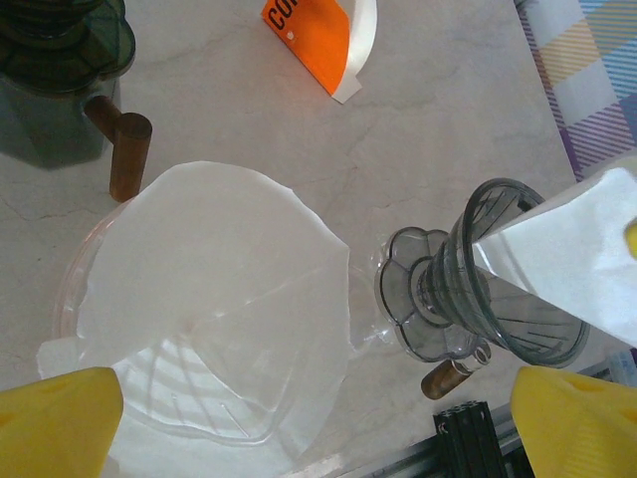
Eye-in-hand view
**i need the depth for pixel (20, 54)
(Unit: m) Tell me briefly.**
The depth of pixel (20, 54) is 0.196m.

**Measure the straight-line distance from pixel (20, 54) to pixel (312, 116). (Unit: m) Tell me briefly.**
Going straight from pixel (20, 54) to pixel (312, 116) covers 0.264m.

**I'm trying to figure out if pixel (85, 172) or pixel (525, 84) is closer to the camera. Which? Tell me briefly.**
From the camera's viewpoint, the closer of pixel (85, 172) and pixel (525, 84) is pixel (85, 172).

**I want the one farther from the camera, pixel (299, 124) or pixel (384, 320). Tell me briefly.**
Of pixel (299, 124) and pixel (384, 320), the one farther from the camera is pixel (299, 124).

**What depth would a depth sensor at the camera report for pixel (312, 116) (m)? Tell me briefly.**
In camera coordinates, pixel (312, 116) has a depth of 0.413m.

